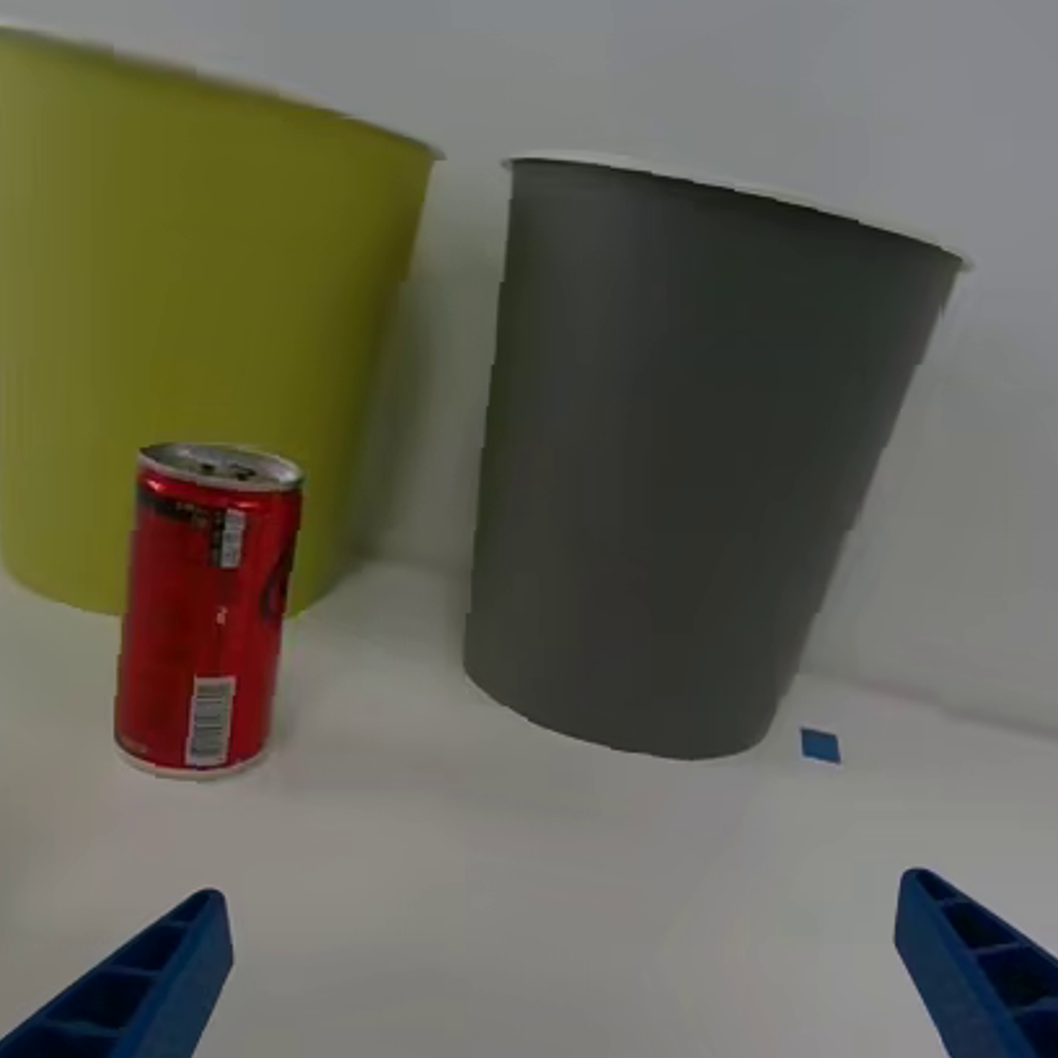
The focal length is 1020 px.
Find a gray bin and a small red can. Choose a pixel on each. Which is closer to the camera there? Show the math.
Gray bin: pixel (686, 472), depth ≈ 39.5 cm
Small red can: pixel (203, 606), depth ≈ 31.9 cm
Comparison: 31.9 < 39.5
Closer to the camera: small red can
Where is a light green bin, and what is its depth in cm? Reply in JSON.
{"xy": [166, 358], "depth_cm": 41.5}
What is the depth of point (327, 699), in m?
0.423
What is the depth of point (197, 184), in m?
0.389
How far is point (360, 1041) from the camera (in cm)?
25.0
